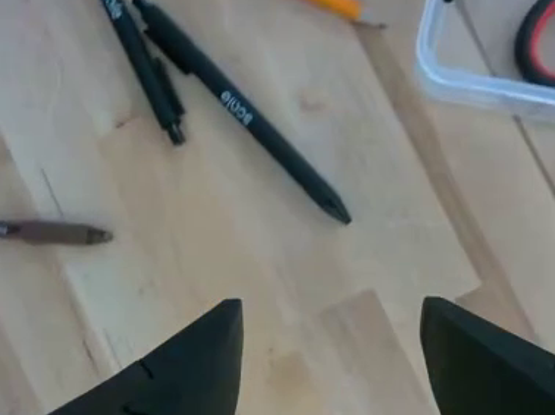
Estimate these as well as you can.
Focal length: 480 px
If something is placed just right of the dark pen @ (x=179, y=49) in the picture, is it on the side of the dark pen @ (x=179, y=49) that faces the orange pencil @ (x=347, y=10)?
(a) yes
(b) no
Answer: (a)
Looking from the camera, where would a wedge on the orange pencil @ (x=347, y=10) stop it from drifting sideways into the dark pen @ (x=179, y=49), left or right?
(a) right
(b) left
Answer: (b)
